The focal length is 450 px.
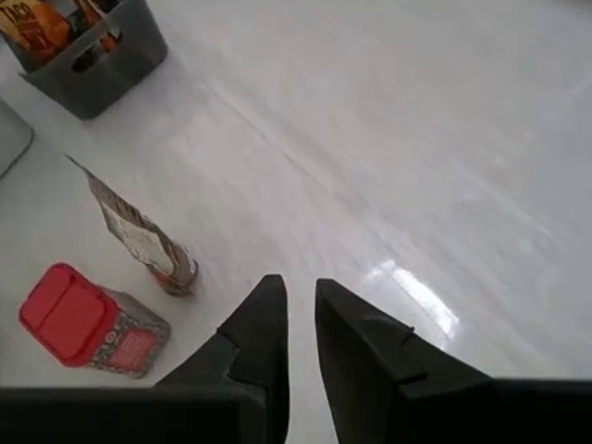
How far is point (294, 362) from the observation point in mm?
306

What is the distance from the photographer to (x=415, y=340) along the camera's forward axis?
0.07m

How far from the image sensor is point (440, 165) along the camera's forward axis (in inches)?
13.45

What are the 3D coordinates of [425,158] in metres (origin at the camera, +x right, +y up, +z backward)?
(0.097, 0.048, -0.347)

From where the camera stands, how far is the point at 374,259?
32.3cm

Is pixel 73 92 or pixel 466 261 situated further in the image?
pixel 73 92

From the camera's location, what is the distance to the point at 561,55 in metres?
0.36

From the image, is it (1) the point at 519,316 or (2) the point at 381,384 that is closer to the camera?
(2) the point at 381,384

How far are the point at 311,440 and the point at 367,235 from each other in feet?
0.47

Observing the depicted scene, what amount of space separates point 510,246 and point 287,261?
15.2 cm

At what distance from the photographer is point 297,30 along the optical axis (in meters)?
0.43

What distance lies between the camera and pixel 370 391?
0.229 ft

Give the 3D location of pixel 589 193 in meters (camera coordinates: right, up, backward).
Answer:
(0.194, 0.019, -0.309)

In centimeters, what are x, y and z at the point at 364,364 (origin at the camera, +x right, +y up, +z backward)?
(1.1, -2.3, -7.2)

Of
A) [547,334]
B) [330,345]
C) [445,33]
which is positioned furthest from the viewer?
[445,33]

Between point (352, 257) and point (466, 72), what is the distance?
0.18 meters

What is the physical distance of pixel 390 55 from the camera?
39.4 centimetres

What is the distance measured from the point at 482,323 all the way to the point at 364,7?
304mm

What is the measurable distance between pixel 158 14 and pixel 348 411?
0.52 metres

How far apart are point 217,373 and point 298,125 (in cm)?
34.3

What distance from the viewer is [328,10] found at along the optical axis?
0.43 m

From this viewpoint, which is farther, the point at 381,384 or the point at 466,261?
the point at 466,261

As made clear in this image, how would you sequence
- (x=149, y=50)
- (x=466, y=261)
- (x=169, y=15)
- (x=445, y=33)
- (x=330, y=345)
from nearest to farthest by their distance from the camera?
(x=330, y=345) → (x=466, y=261) → (x=445, y=33) → (x=149, y=50) → (x=169, y=15)
